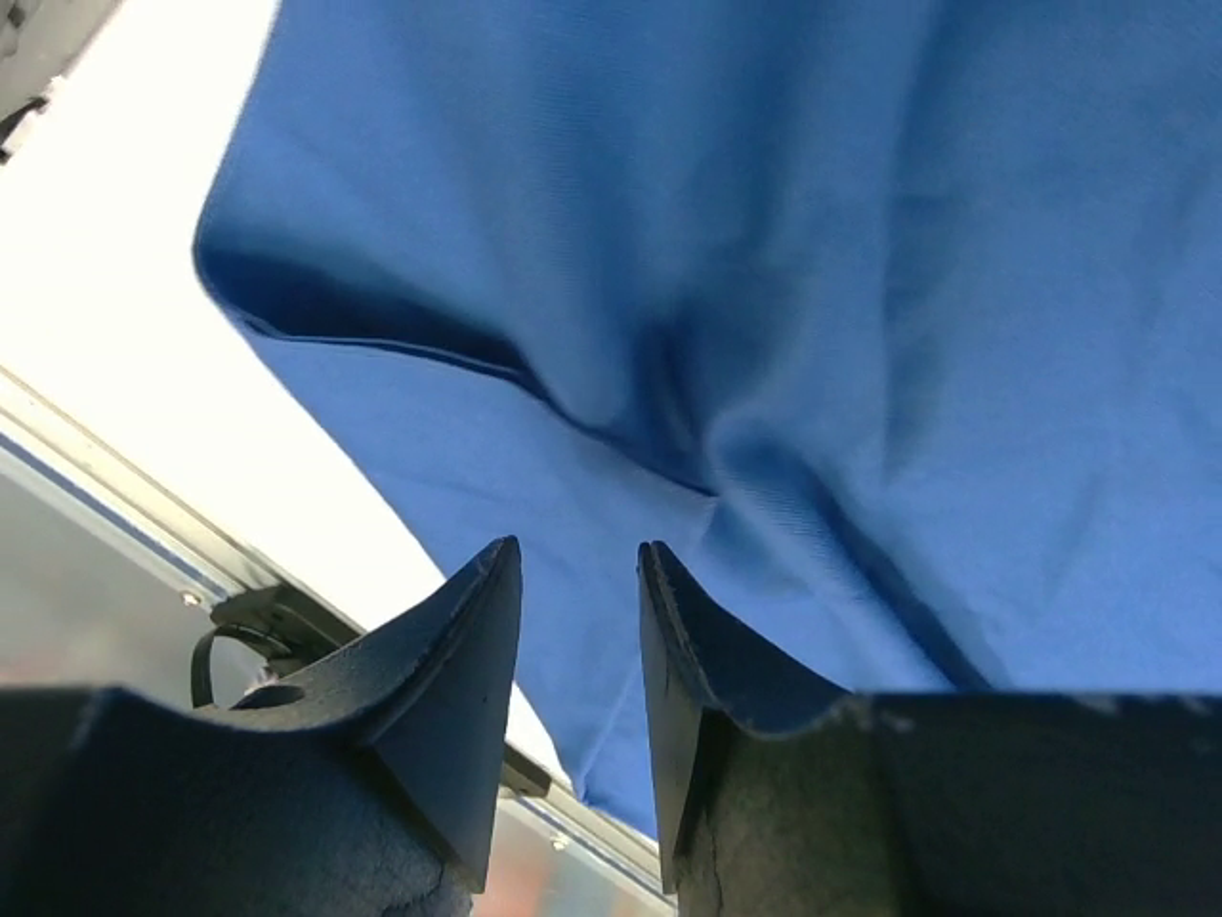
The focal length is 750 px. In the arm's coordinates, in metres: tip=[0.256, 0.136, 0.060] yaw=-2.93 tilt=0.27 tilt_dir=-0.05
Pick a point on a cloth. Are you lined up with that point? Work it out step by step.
Cloth: pixel (829, 295)
Where the gripper would land: (621, 450)
Offset right in the image ≈ 0.037 m
Offset up in the image ≈ 0.040 m
Image right, in the arm's axes = (cos(yaw), sin(yaw)) = (cos(-2.93), sin(-2.93)) = (-0.978, -0.210)
Image up, in the arm's axes = (-sin(yaw), cos(yaw)) = (0.210, -0.978)
Move = offset right * image right + offset up * image up = 0.037 * (-0.978, -0.210) + 0.040 * (0.210, -0.978) = (-0.028, -0.047) m
New position = tip + move = (0.256, 0.136) + (-0.028, -0.047) = (0.228, 0.089) m
Length of the move = sqrt((-0.028)^2 + (-0.047)^2) = 0.055 m
Lined up (within 0.02 m)? 0.055 >= 0.02, so no
